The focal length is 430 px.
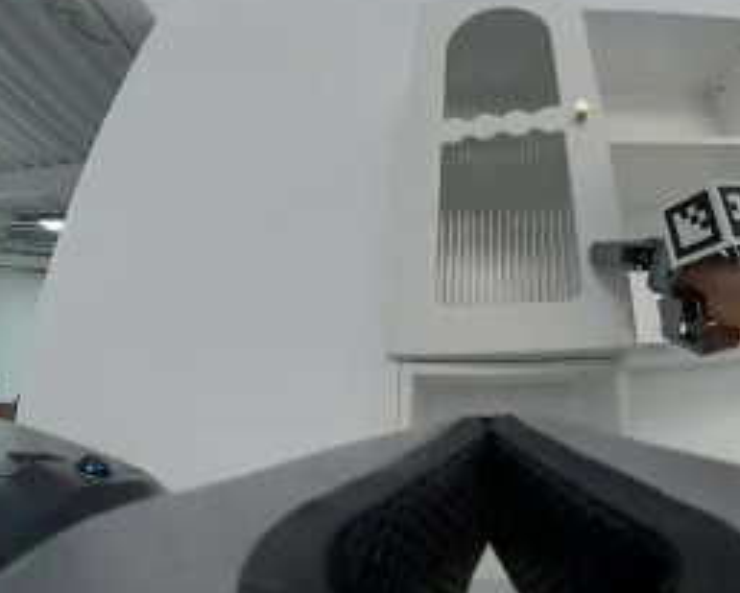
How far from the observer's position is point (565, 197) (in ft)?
1.755

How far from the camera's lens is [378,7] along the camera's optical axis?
1081 millimetres

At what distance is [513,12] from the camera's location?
647 mm

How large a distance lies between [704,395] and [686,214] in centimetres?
50.2

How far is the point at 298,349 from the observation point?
0.859m

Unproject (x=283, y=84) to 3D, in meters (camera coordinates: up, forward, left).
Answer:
(0.544, 1.074, 0.247)

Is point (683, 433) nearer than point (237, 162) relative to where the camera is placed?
Yes

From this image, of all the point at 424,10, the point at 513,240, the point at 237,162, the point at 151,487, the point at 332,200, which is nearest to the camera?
the point at 513,240

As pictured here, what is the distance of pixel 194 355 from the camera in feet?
3.024

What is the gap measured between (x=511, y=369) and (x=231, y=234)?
69.7cm

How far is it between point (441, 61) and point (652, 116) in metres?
0.536

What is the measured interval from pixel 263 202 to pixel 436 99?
0.493m

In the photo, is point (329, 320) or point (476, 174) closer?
point (476, 174)

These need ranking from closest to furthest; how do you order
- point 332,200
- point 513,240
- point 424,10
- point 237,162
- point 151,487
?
1. point 513,240
2. point 151,487
3. point 424,10
4. point 332,200
5. point 237,162

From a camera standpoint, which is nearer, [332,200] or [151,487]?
[151,487]

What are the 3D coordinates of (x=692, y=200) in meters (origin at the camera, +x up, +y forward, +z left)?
(0.080, 0.321, -0.293)

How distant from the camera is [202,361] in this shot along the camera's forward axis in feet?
2.994

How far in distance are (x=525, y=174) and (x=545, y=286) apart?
0.167 m

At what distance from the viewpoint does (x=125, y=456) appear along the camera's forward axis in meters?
0.913

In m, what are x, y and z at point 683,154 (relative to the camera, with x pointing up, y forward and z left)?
(0.213, 0.544, -0.492)

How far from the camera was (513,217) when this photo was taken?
1.812 ft

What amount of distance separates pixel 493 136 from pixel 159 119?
3.347ft

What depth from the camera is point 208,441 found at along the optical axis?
0.864 metres
